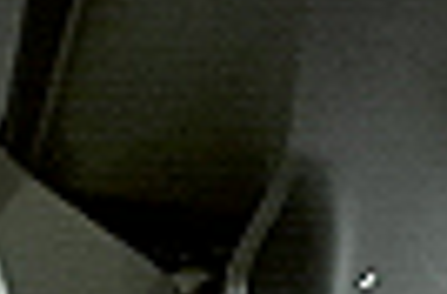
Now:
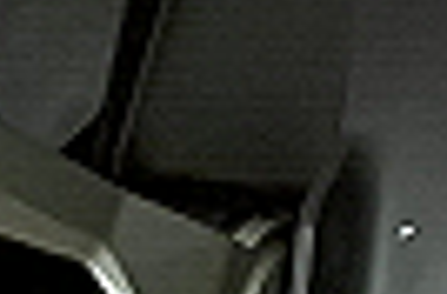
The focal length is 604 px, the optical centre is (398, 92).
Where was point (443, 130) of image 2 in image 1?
[417, 149]
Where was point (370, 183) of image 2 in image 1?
[324, 218]
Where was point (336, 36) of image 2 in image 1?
[286, 23]
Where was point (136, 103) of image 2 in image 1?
[51, 107]
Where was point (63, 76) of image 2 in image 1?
out of view
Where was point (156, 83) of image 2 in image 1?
[75, 82]
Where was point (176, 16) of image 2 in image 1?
out of view
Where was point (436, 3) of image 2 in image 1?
out of view
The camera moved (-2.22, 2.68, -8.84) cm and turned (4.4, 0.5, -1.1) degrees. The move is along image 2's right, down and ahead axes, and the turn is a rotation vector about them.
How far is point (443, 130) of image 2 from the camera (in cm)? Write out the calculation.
In image 1: (417, 149)
Lens distortion: small
With the camera's turn undone = (417, 149) rotated by (-4.4, -0.5, 1.1) degrees = (410, 197)
Parallax in y = 197 - 130 = 67 px
Pixels from centre = 197 - 92 = 105 px
Depth = (focal length * move down - pixels from centre * move ahead) / parallax = (604 * 2.68 - 105 * (-8.84)) / 67 = (1618.72 - (-928.2)) / 67 = 2546.92 / 67 = 38.0 cm
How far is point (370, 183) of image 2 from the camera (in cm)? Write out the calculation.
In image 1: (324, 218)
Lens distortion: small
With the camera's turn undone = (324, 218) rotated by (-4.4, -0.5, 1.1) degrees = (314, 266)
Parallax in y = 266 - 183 = 83 px
Pixels from centre = 266 - 92 = 174 px
Depth = (focal length * move down - pixels from centre * move ahead) / parallax = (604 * 2.68 - 174 * (-8.84)) / 83 = (1618.72 - (-1538.16)) / 83 = 3156.88 / 83 = 38.0 cm
